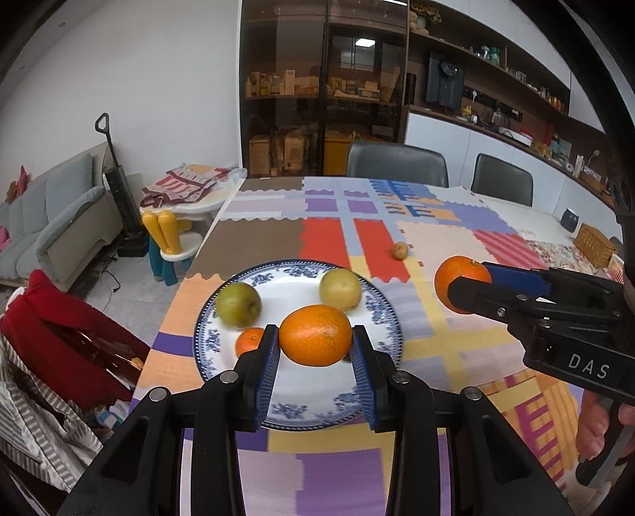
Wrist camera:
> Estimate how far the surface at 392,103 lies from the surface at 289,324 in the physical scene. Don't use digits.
one hundred thirty-three centimetres
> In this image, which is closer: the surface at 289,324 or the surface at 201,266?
the surface at 289,324
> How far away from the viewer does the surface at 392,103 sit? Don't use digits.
one hundred one centimetres
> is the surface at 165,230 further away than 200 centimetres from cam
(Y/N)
N
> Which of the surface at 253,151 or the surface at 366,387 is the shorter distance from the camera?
the surface at 366,387
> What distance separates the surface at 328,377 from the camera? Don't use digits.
twenty-one centimetres
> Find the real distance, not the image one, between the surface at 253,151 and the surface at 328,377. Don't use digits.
one hundred twenty-nine centimetres
